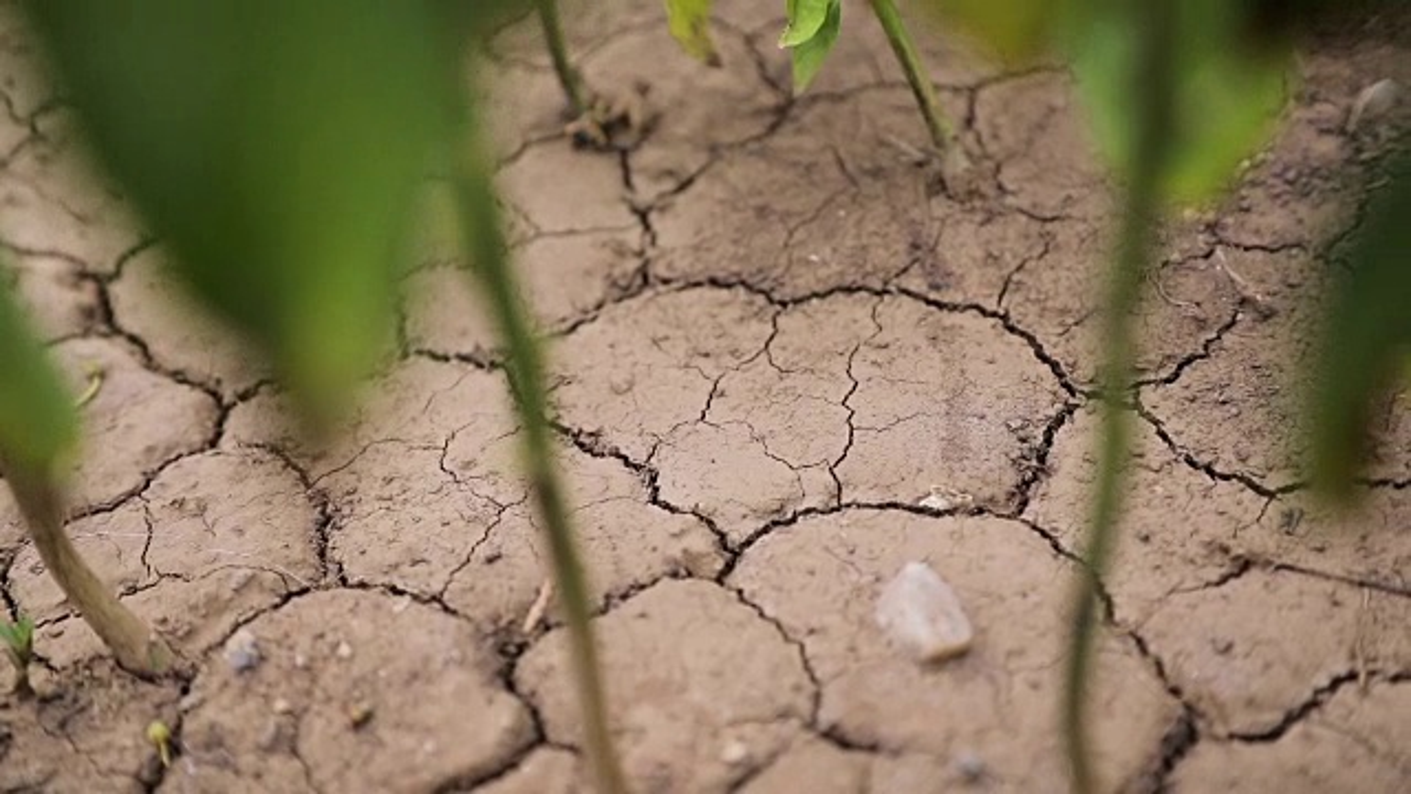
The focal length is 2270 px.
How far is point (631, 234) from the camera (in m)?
0.801
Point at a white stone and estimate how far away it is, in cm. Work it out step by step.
Pixel: (924, 616)
Edges: (894, 578), (955, 656)
Size in pixels = sqrt((955 - 894)^2 + (656 - 578)^2) = 99 px
Actual size: about 2.8 cm
Depth = focal length * actual size / size in pixels = 2270 * 2.8 / 99 = 64.2 cm
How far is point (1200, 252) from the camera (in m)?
0.754
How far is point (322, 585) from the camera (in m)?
0.680
